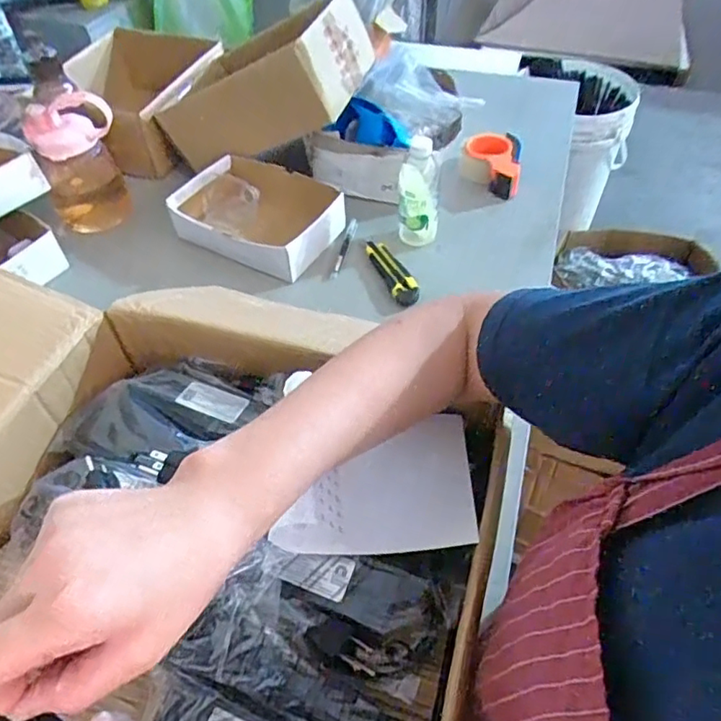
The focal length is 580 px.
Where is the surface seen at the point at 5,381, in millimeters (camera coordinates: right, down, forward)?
(-287, 17, 466)

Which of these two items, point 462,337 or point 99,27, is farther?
point 99,27

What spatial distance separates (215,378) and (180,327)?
0.056 metres

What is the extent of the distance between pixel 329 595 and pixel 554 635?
0.548ft

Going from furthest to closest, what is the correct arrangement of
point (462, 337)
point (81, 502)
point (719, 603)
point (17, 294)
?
point (17, 294) → point (462, 337) → point (81, 502) → point (719, 603)

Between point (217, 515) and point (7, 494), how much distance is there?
28.9 centimetres

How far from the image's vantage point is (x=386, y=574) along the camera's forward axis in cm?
38.7

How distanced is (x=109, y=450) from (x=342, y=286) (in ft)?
1.509

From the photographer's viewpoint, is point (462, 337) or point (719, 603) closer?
point (719, 603)

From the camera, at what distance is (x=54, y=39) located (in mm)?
1518

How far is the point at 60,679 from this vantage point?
251 millimetres

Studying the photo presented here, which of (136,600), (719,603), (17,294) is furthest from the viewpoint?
(17,294)

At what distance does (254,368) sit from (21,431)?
19.5 centimetres

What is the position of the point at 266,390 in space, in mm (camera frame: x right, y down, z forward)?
(-84, 27, 513)

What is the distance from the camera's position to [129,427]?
48.6 cm

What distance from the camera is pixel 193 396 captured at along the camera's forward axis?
1.647 feet

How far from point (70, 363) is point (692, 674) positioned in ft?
1.600

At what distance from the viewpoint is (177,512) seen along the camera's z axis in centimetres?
28.0

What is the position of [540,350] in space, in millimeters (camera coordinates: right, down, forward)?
(115, -6, 368)

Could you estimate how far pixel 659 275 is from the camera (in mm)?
1376

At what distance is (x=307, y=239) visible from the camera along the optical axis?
2.703ft

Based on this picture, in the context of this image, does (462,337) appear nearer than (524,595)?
No

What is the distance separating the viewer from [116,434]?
48.6 centimetres
